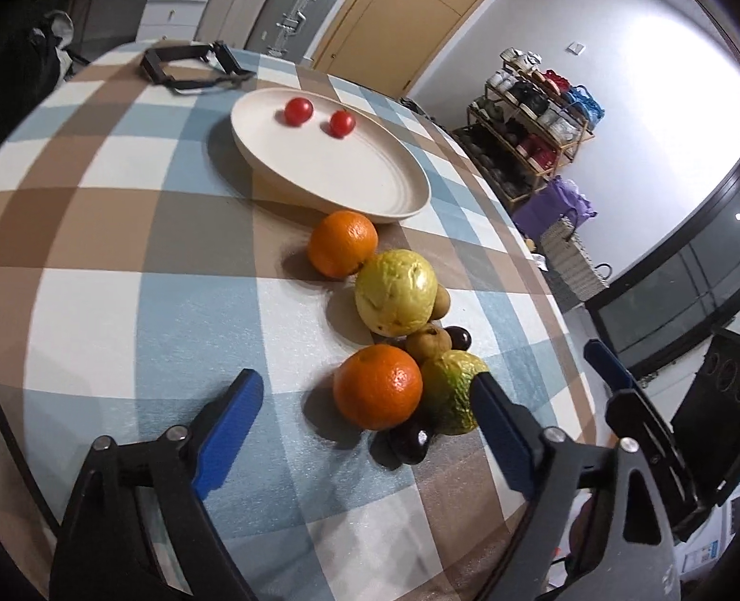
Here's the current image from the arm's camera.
Verify: the point at [252, 111] has smaller depth from the camera than the small brown fruit at [429, 342]. Return JSON.
=> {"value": false}
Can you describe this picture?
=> A gripper reaches towards a cluster of round fruits on a checked tablecloth, with a pale plate behind them and a shoe rack in the background.
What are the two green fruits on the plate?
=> They're red, and look like cherry tomatoes.
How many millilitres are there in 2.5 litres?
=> 2,500 millilitres
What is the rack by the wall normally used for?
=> It is used for storing shoes.
